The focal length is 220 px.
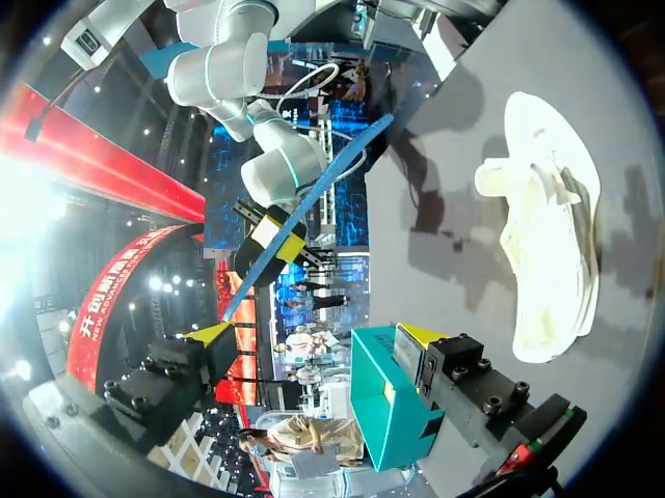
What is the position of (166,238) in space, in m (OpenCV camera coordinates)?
(-3.364, -0.220, 3.786)

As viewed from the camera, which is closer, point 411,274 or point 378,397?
point 411,274

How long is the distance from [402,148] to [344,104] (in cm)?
253.7

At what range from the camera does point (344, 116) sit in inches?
97.59

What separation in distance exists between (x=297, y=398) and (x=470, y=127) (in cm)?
620.4

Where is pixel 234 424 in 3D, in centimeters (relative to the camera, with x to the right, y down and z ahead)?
(-266.5, 517.1, 445.9)

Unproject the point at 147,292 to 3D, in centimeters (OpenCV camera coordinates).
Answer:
(-356.7, 87.3, 326.6)

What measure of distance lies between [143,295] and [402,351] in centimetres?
484.2

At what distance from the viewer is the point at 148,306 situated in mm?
3262

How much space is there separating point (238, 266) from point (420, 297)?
44.3 cm

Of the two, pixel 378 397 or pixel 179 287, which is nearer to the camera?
pixel 378 397

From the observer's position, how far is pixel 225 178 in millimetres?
2358

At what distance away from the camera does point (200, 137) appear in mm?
4246

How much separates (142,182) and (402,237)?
393.5 centimetres

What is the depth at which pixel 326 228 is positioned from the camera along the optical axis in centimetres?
255.8

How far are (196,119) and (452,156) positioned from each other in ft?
18.947

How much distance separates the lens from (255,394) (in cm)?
464.3

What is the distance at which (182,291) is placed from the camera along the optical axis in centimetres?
424.8

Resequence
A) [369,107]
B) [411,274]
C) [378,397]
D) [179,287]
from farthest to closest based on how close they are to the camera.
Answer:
[179,287], [369,107], [378,397], [411,274]

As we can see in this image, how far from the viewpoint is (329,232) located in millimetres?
2555

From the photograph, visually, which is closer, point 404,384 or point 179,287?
point 404,384

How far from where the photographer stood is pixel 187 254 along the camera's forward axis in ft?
14.390

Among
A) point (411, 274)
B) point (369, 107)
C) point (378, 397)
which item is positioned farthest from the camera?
point (369, 107)
